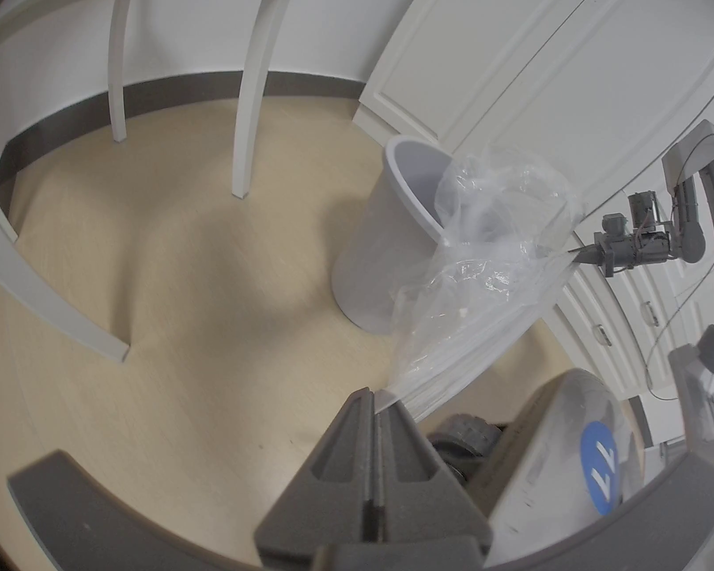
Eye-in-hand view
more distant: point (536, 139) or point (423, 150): point (536, 139)
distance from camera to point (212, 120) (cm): 46.9
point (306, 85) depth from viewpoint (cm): 68.0
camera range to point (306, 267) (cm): 39.5
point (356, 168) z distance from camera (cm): 60.9
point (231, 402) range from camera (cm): 25.7
